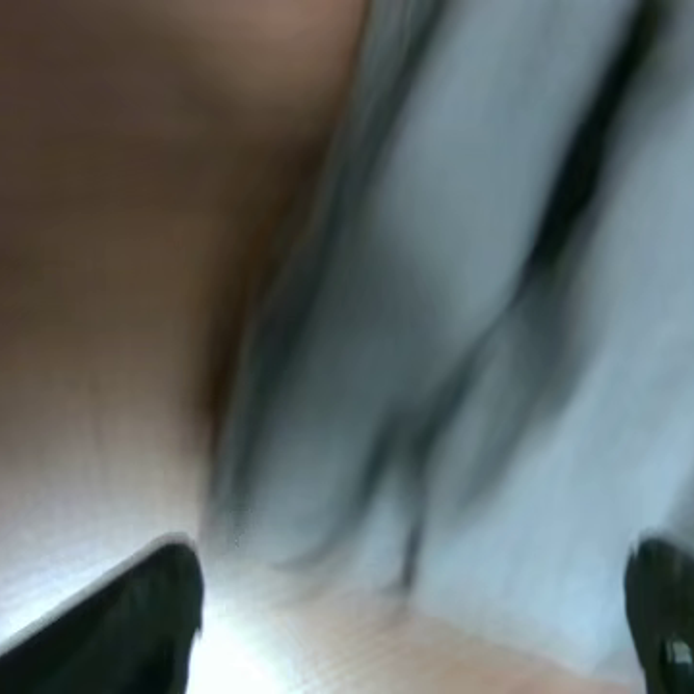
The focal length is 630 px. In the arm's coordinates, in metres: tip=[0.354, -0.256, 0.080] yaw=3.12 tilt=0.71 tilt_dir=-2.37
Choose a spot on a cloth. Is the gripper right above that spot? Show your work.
Cloth: pixel (519, 405)
Going straight down, the gripper lands at: (240, 474)
Error right in the picture ≈ 0.094 m
Error up in the picture ≈ 0.017 m
Picture right, in the arm's axes = (cos(yaw), sin(yaw)) = (cos(3.12), sin(3.12)) = (-1.000, 0.022)
Picture up, in the arm's axes = (-sin(yaw), cos(yaw)) = (-0.022, -1.000)
Move = error right × picture right + error up × picture up = 0.094 × (-1.000, 0.022) + 0.017 × (-0.022, -1.000) = (-0.094, -0.015) m
Target = tip + move = (0.354, -0.256) + (-0.094, -0.015) = (0.260, -0.271) m
Distance to move = √((-0.094)² + (-0.015)²) = 0.095 m
Lined up (within 0.02 m)? 0.095 ≥ 0.02, so no
